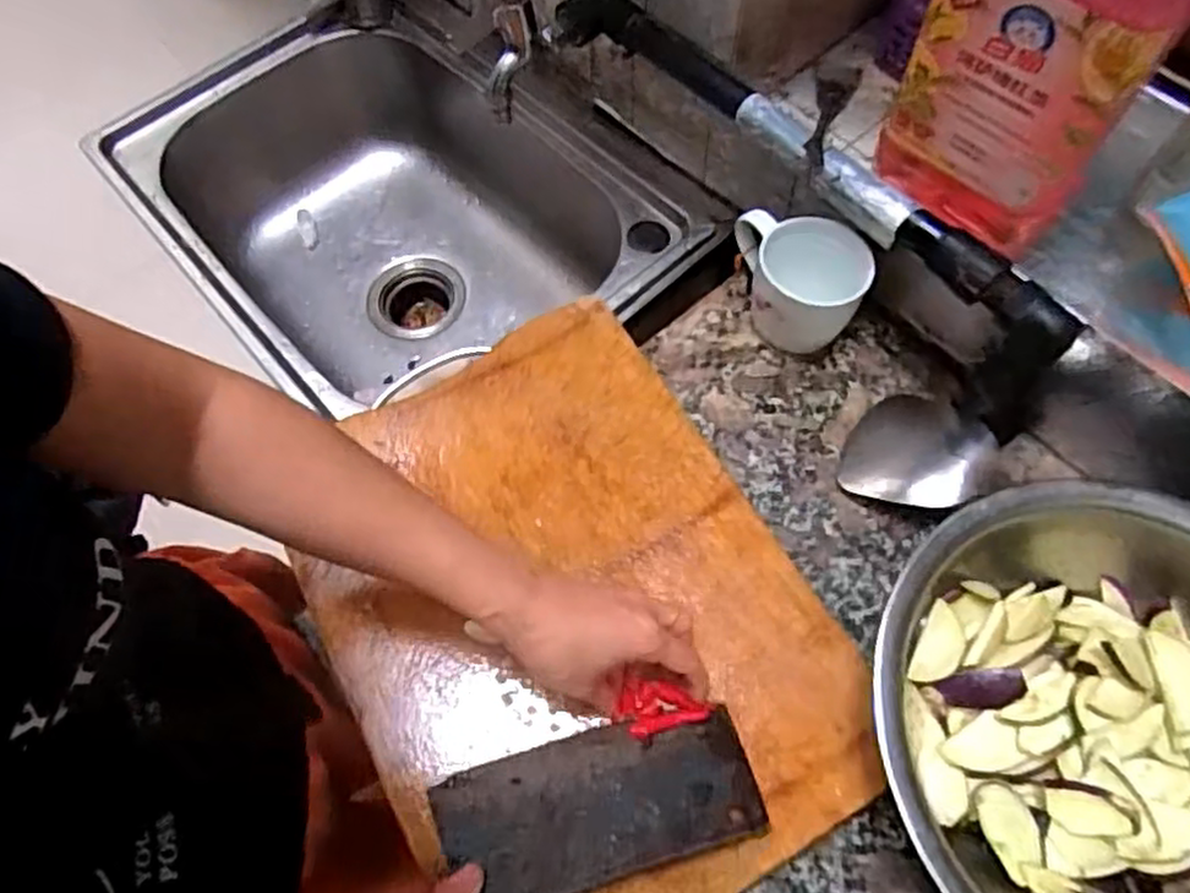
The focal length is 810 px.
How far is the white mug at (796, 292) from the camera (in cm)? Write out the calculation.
Edge pixels: (804, 217), (804, 357)
Actual size ≈ 10.8 cm
Size in pixels = 357 − 217 = 140 px
Depth = focal length × actual size ÷ size in pixels = 810 × 10.8 ÷ 140 = 62.5 cm
